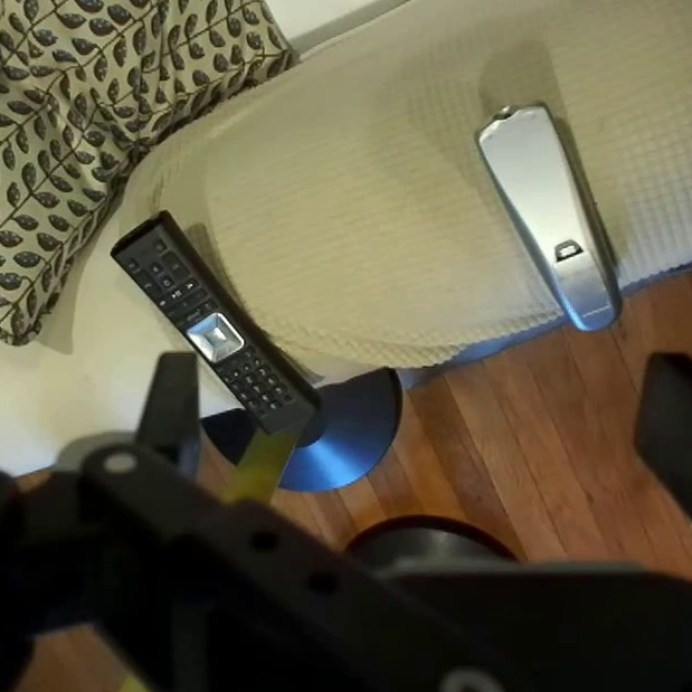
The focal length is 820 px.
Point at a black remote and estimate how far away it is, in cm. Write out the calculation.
Location: (152, 253)
Opposite edges: (135, 229), (304, 425)
Span in pixels = sqrt((304 - 135)^2 + (425 - 229)^2) = 259 px
True span ≈ 19.6 cm
Distance from the camera = focal length * true span / span in pixels = 820 * 19.6 / 259 = 62.1 cm
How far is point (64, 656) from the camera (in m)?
1.73
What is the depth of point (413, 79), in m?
0.57
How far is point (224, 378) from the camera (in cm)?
60.6
